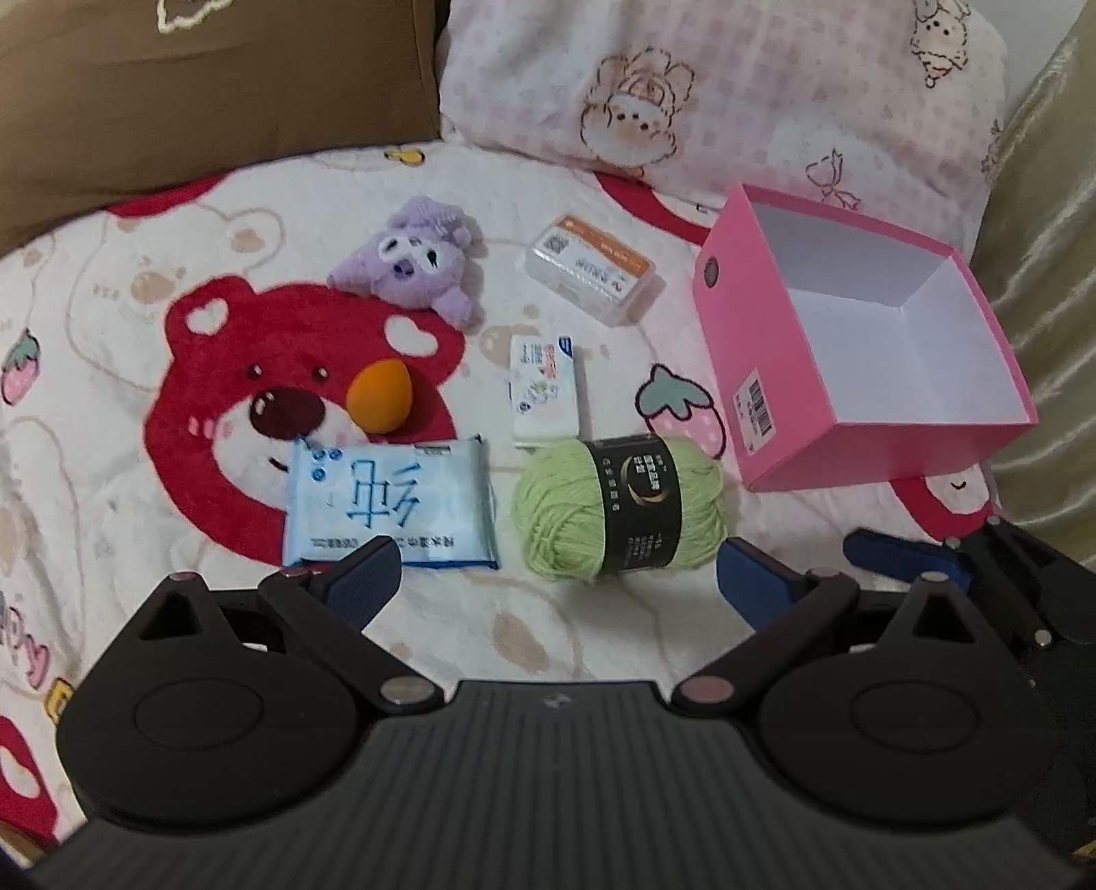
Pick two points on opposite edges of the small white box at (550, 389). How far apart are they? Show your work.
True size: about 4.3 cm
Edge pixels: (510, 393), (576, 387)
Size in the image = sqrt((576 - 510)^2 + (393 - 387)^2) = 66 px
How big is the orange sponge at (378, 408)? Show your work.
True size: about 4.5 cm
Edge pixels: (378, 361), (378, 435)
Size in the image = 435 - 361 = 74 px
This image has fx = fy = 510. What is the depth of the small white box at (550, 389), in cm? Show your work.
Distance from the camera = focal length * true size / size in the image = 510 * 4.3 / 66 = 33.2 cm
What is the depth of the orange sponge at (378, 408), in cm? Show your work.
Distance from the camera = focal length * true size / size in the image = 510 * 4.5 / 74 = 31.0 cm
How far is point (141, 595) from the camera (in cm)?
22.0
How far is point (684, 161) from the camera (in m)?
0.439
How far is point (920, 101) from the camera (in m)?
0.346
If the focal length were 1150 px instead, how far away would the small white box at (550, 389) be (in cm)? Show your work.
Distance from the camera = focal length * true size / size in the image = 1150 * 4.3 / 66 = 74.9 cm
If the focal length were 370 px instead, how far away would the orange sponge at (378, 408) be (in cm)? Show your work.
Distance from the camera = focal length * true size / size in the image = 370 * 4.5 / 74 = 22.5 cm
